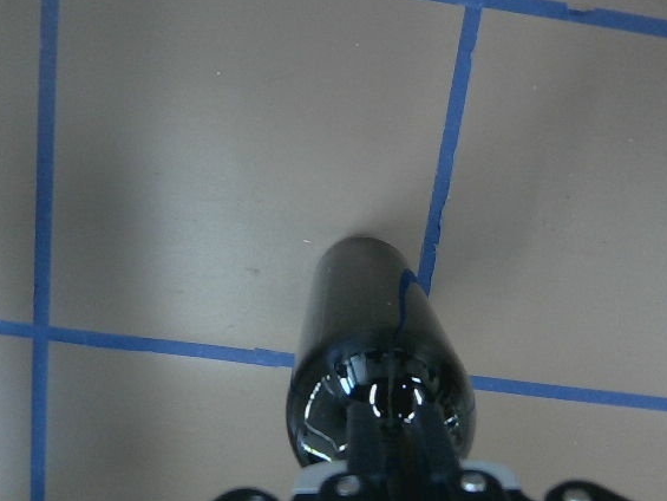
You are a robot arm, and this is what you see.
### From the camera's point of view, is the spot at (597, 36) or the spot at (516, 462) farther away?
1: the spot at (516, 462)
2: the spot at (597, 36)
1: the spot at (516, 462)

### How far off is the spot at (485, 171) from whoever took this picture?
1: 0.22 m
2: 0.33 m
2: 0.33 m

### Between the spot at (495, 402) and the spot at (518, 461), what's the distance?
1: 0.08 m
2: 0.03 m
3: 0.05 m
3: 0.05 m

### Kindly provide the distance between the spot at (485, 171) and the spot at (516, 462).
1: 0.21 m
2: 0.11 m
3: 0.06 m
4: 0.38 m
1: 0.21 m

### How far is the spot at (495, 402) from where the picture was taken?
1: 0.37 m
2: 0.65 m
1: 0.37 m

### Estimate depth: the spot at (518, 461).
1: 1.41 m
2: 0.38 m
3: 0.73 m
2: 0.38 m

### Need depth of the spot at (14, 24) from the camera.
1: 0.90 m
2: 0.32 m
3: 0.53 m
2: 0.32 m

